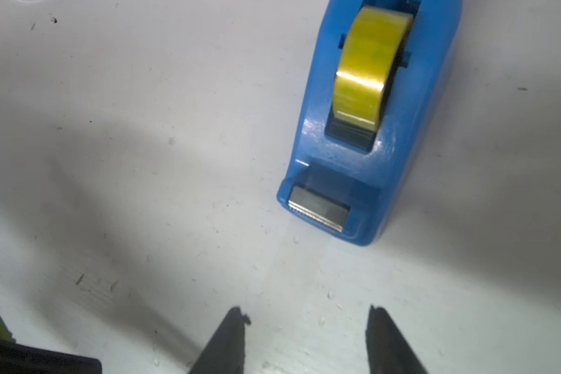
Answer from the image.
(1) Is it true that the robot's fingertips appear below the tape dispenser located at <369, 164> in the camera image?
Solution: Yes
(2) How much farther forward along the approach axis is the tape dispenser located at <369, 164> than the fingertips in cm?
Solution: 5.6 cm
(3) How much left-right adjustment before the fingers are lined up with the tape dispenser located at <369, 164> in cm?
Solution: 2.6 cm right
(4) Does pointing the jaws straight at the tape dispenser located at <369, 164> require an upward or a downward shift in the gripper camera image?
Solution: Up
